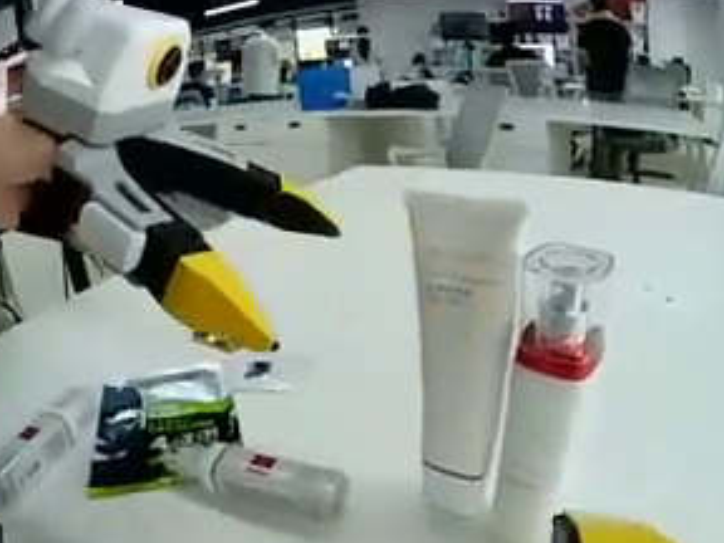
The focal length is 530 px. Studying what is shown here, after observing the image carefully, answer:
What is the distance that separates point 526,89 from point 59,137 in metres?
3.640

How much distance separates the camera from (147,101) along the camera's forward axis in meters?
0.243

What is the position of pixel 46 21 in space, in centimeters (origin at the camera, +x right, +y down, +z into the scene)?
(-13.9, -11.8, 19.2)

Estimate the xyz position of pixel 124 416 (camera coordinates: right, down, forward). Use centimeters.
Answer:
(-19.4, 12.0, 39.6)

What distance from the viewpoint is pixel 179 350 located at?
1.670 ft

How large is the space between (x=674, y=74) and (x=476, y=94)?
2325 millimetres

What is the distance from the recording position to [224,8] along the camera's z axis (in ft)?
18.088

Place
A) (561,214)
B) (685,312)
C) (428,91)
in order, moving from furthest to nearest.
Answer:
1. (428,91)
2. (561,214)
3. (685,312)

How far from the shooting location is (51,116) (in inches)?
8.62

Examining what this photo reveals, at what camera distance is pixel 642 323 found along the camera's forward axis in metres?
0.497

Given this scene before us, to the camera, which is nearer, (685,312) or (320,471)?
(320,471)

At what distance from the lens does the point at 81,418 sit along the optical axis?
0.386 m

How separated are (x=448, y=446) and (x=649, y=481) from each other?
0.510 ft

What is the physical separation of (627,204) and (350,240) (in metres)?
0.523

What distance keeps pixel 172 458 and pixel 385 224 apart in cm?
58.5

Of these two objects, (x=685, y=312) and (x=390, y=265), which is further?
(x=390, y=265)

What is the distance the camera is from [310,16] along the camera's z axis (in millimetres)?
5815

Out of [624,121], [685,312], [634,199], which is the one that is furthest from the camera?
[624,121]

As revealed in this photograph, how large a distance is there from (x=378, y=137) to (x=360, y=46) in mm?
3447

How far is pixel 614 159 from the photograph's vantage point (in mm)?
3166

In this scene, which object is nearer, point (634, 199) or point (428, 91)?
point (634, 199)

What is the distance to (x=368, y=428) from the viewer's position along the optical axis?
0.385 m

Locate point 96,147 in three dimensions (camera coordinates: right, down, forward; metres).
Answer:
(-0.125, -0.062, 0.227)
